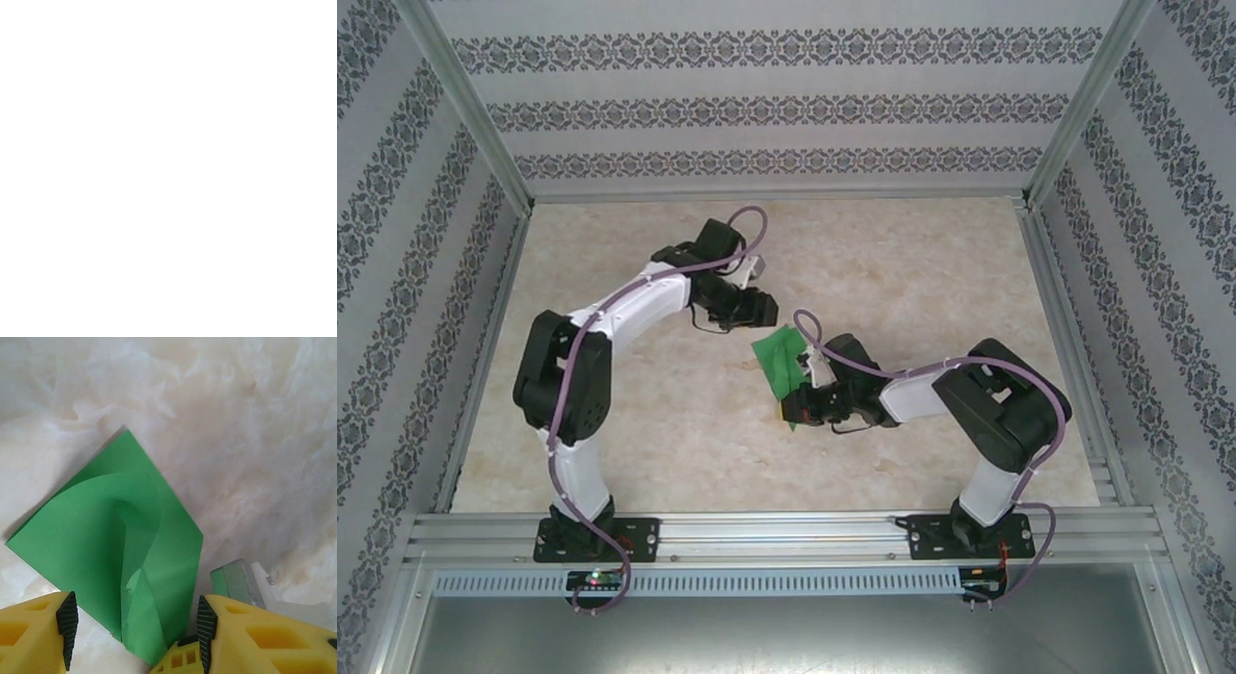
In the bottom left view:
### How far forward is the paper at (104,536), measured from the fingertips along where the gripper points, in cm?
8.7 cm.

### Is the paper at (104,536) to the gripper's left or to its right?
Left.

